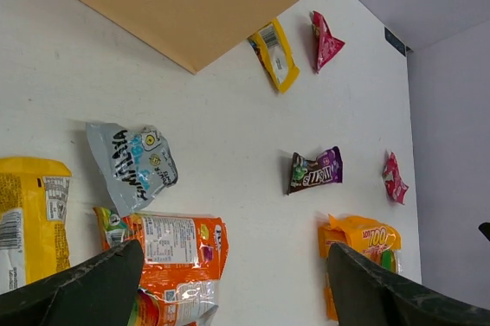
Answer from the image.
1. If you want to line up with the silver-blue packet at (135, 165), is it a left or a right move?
Left
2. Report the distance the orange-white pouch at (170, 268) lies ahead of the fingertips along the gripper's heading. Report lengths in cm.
8.1cm
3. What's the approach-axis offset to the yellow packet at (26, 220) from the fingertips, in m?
0.076m
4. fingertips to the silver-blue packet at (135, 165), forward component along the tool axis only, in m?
0.158m
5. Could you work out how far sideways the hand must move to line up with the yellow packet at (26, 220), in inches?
Left by 6.5in
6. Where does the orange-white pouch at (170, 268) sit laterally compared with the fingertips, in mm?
Left by 67mm
